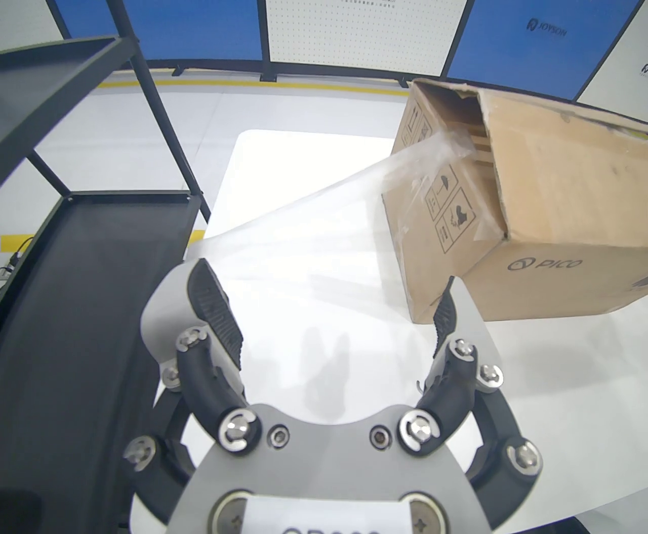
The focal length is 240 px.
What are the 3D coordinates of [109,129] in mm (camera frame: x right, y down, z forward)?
(-1351, -838, 1376)

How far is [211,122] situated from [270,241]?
1.69 meters

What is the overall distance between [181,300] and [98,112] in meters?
2.27

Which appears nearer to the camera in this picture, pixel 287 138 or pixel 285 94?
pixel 287 138

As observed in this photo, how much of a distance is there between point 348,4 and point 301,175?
2.08 meters

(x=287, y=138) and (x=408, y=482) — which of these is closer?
(x=408, y=482)

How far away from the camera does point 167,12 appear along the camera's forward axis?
4.923 feet

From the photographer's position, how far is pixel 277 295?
29.5 centimetres

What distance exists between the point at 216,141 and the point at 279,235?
1.46 m

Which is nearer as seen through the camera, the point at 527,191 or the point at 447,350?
the point at 447,350

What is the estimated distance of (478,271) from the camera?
182 millimetres

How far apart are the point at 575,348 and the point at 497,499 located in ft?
1.22

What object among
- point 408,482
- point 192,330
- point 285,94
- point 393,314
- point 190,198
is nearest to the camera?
point 408,482

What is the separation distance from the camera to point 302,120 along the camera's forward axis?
167.3cm

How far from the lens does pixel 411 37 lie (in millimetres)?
1753

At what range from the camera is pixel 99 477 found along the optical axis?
11.78 inches

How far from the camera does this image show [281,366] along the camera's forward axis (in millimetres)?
254

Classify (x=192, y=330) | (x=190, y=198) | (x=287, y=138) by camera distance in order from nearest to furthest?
(x=192, y=330)
(x=287, y=138)
(x=190, y=198)

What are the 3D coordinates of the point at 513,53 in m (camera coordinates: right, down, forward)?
(1.507, -1.767, 1.813)

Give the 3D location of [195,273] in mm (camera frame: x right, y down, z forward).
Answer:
(-54, 3, 95)

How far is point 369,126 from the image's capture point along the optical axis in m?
1.70

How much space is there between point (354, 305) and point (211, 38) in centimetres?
241.1

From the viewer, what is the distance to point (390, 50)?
6.006 ft
